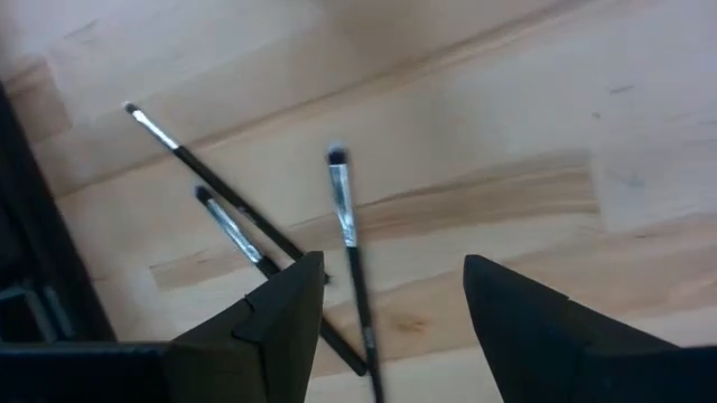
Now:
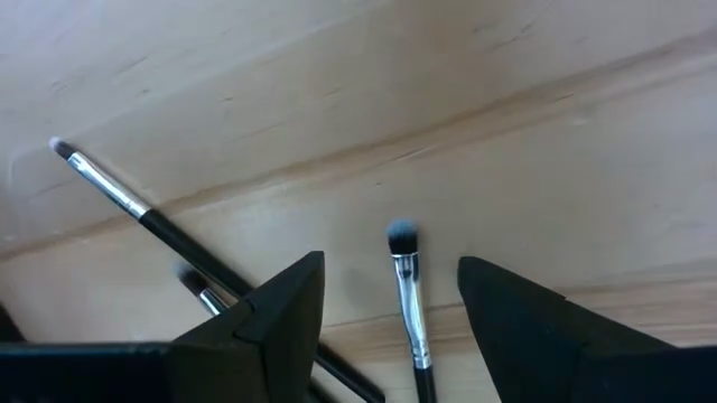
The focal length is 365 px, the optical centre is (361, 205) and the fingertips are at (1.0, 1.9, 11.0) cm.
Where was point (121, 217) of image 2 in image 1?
[162, 153]
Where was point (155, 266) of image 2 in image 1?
[180, 188]
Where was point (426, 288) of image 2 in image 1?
[354, 191]
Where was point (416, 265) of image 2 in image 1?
[345, 174]
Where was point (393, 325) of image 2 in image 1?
[333, 219]
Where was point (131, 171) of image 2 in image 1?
[171, 121]
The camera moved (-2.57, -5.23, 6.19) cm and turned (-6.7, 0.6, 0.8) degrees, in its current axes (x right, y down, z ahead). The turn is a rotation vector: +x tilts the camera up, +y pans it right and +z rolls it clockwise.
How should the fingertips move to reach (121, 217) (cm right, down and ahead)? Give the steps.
Match in image 1: (162, 153)
Lens distortion: small
Without the rotation = (162, 153) rotated by (6.7, -0.6, -0.8) degrees = (151, 111)
Parallax in y = 111 - 217 = -106 px
Pixels from centre = 111 - 205 = -94 px
Depth = (focal length * move down - pixels from centre * move ahead) / parallax = (365 * (-5.23) - (-94) * 6.19) / (-106) = (-1908.95 - (-581.86)) / (-106) = -1327.09 / (-106) = 12.5 cm
Right of the camera = (x - centre x) * depth / focal length = (121 - 361) * 12.5 / 365 = -8.2 cm
Down from the camera = (y - centre y) * depth / focal length = (217 - 205) * 12.5 / 365 = 0.4 cm
From the fingertips = (right, down, depth) - fingertips = (-8.2, 0.4, 12.5) - (1.0, 1.9, 11.0) = (-9.2, -1.5, 1.5) cm
If I closed now, would that point be between the fingertips? no
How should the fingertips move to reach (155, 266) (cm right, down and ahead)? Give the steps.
Match in image 1: (180, 188)
Lens distortion: small
Without the rotation = (180, 188) rotated by (6.7, -0.6, -0.8) degrees = (172, 147)
Parallax in y = 147 - 266 = -119 px
Pixels from centre = 147 - 205 = -58 px
Depth = (focal length * move down - pixels from centre * move ahead) / parallax = (365 * (-5.23) - (-58) * 6.19) / (-119) = (-1908.95 - (-359.02)) / (-119) = -1549.93 / (-119) = 13.0 cm
Right of the camera = (x - centre x) * depth / focal length = (155 - 361) * 13.0 / 365 = -7.3 cm
Down from the camera = (y - centre y) * depth / focal length = (266 - 205) * 13.0 / 365 = 2.2 cm
From the fingertips = (right, down, depth) - fingertips = (-7.3, 2.2, 13.0) - (1.0, 1.9, 11.0) = (-8.3, 0.3, 2.0) cm
If I closed now, would that point be between the fingertips? no
